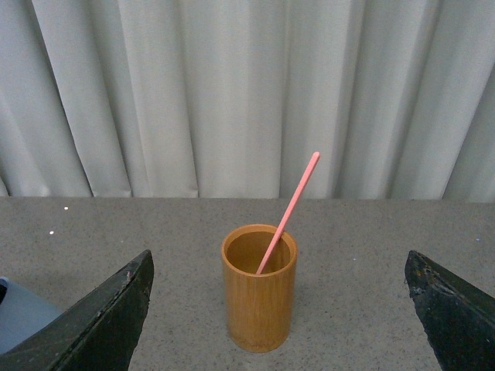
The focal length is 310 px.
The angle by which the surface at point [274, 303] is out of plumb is 1 deg.
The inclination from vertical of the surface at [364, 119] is 1 deg.
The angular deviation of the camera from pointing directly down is 59 deg.
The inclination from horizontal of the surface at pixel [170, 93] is 90 deg.
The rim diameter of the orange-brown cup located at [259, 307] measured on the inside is 7.3 cm.
